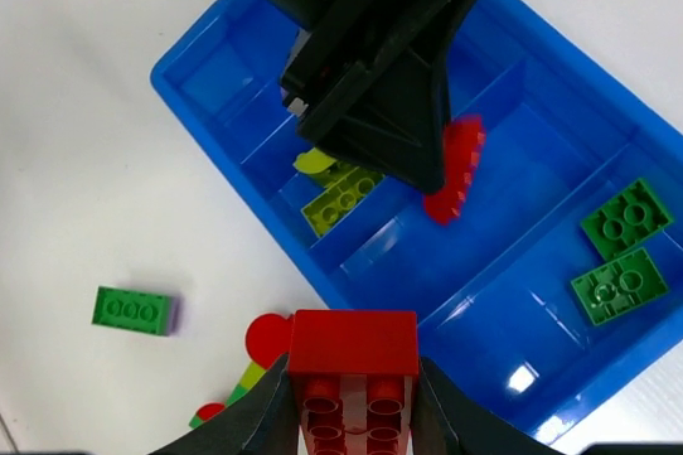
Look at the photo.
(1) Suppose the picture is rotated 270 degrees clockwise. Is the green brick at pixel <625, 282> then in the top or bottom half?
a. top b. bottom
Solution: a
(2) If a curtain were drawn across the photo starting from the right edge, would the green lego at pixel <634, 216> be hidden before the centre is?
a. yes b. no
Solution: a
